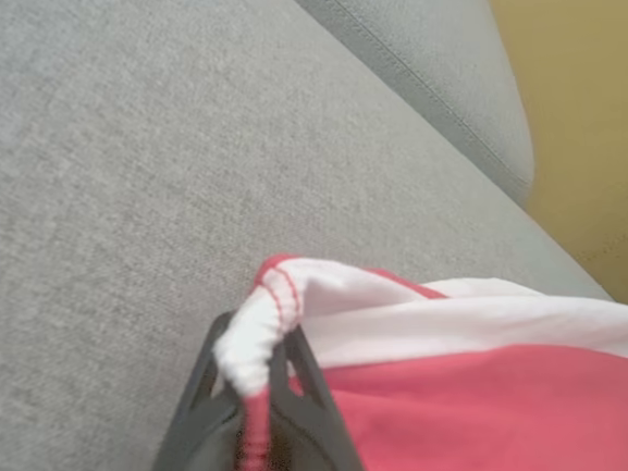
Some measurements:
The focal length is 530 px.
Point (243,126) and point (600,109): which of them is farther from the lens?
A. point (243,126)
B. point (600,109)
B
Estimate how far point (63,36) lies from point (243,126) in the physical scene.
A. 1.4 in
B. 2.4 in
B
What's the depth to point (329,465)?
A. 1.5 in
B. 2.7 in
B
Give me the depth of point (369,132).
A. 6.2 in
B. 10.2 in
B
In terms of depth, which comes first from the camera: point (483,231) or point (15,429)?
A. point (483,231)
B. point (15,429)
B
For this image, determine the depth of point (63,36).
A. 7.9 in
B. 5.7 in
B
